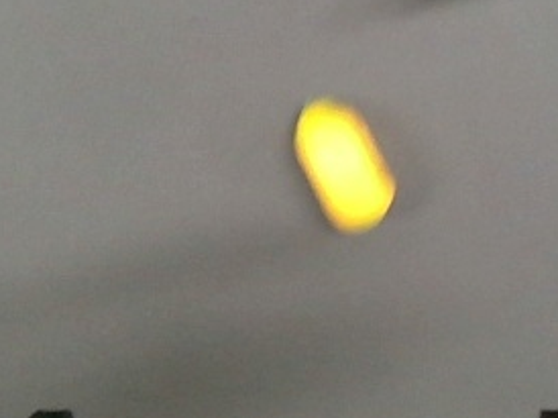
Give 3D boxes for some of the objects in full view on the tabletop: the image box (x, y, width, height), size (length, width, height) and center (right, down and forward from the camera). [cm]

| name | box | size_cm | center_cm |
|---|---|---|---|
| yellow capsule-shaped object | [295, 98, 102, 136] | [8.4, 4.8, 3.9] | [4.2, -3.0, 50.5] |

